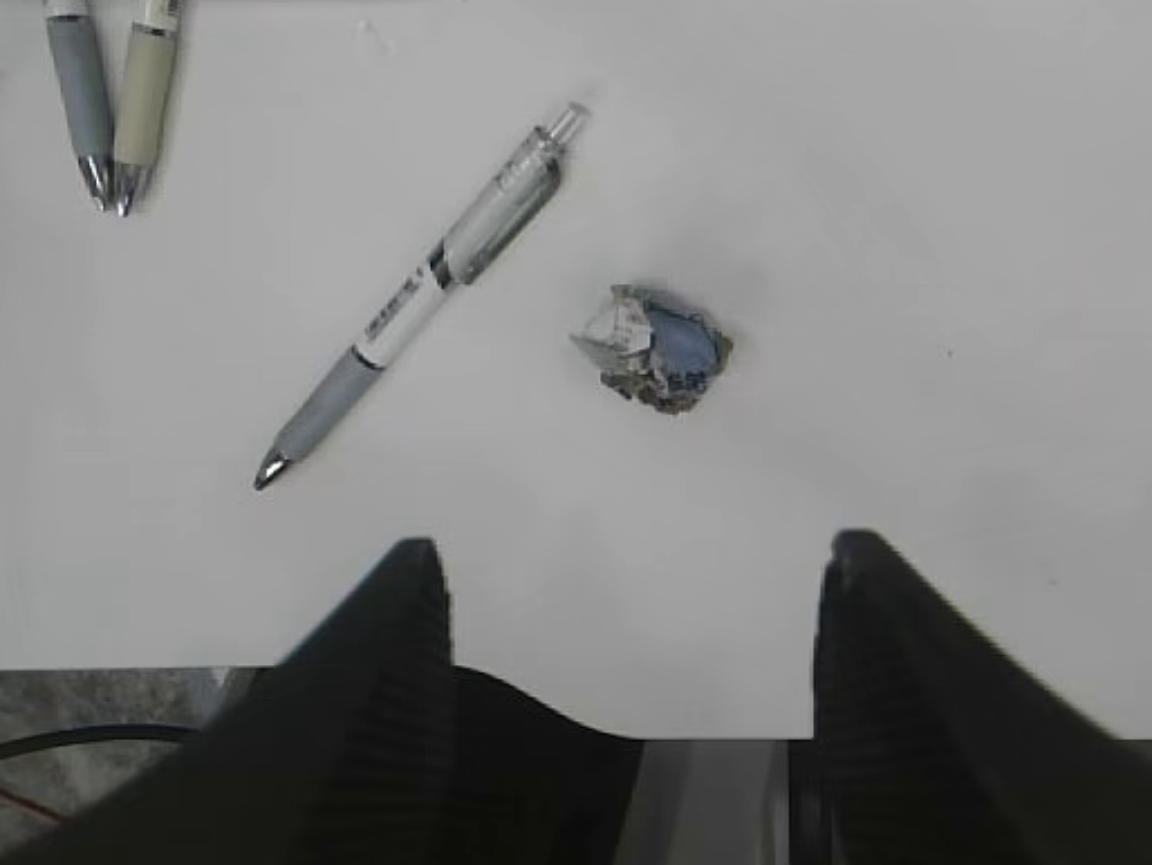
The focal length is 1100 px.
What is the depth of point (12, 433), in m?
0.35
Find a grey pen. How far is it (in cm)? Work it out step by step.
Position in the image: (530, 178)
Edge pixels: (266, 486), (585, 113)
Apparent span = sqrt((585 - 266)**2 + (486 - 113)**2) = 491 px
Physical span ~ 14.8 cm
Distance from the camera = focal length * physical span / apparent span = 1100 * 14.8 / 491 = 33.2 cm
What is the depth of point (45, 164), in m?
0.34
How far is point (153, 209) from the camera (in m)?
0.33
